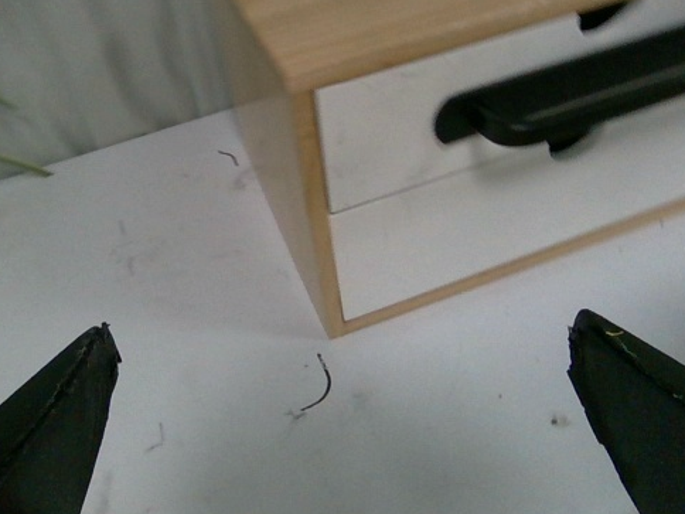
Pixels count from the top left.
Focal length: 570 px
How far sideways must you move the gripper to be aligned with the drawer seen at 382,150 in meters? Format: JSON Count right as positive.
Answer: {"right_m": 0.047}
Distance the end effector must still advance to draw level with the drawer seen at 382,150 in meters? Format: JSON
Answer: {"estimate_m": 0.185}
